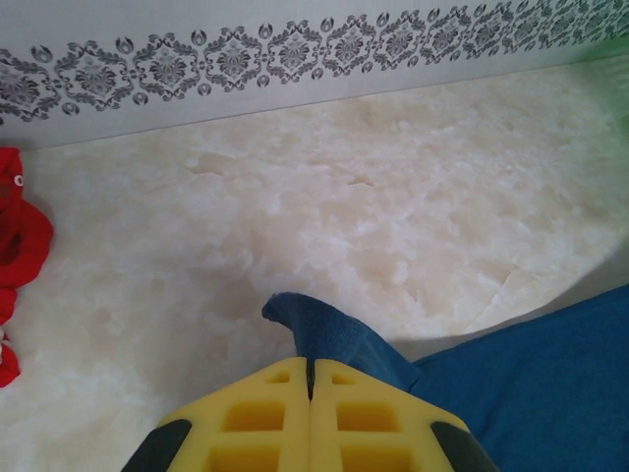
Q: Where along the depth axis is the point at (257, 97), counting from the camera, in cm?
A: 41 cm or so.
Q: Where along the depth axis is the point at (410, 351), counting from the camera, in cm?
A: 34 cm or so.
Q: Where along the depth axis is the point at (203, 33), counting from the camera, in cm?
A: 32 cm or so.
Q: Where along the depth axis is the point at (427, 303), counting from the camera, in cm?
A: 36 cm or so.
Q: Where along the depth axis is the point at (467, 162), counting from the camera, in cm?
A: 44 cm or so.
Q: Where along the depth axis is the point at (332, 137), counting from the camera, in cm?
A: 43 cm or so.
